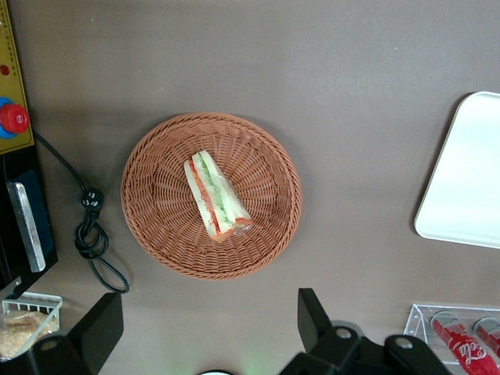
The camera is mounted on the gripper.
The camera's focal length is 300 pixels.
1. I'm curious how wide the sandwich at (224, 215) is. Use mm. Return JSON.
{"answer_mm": 63}
